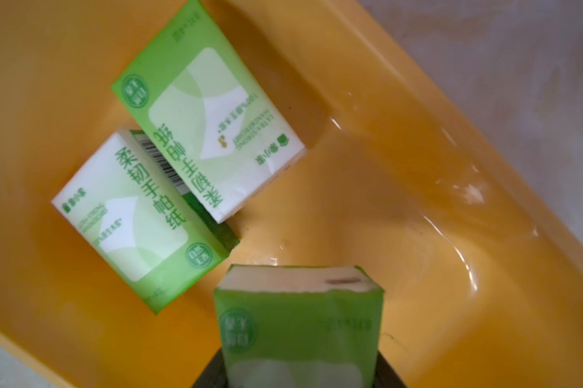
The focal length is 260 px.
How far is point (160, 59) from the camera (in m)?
0.108
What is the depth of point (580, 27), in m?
0.126
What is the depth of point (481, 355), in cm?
13.8
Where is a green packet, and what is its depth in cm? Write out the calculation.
Position in the image: (120, 202)
Endpoints: (103, 258), (177, 188)
Span in the image = √((177 - 103)² + (258 - 188)²) = 102 px
Real span ≈ 5.0 cm
Distance = focal length × real span / span in the image = 260 × 5.0 / 102 = 12.7 cm
